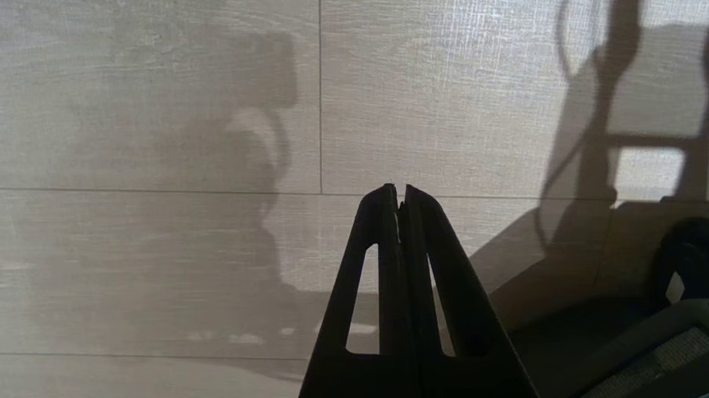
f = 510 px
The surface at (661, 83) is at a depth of 17.6 in.
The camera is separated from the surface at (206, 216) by 19.5 in.
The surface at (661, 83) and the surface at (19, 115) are 22.4 in apart.
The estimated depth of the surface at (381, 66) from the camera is 17.5 in.
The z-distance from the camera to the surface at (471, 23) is 16.9 in.
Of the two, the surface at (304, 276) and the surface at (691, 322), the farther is the surface at (304, 276).
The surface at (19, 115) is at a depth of 18.1 in.
